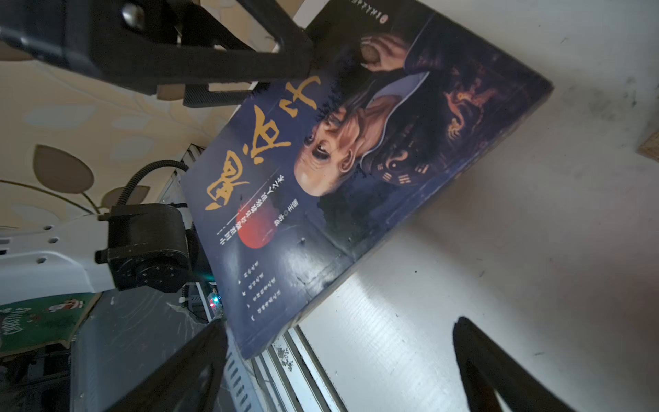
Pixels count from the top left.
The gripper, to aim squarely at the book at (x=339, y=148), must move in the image up.
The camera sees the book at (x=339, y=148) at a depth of thirteen centimetres.
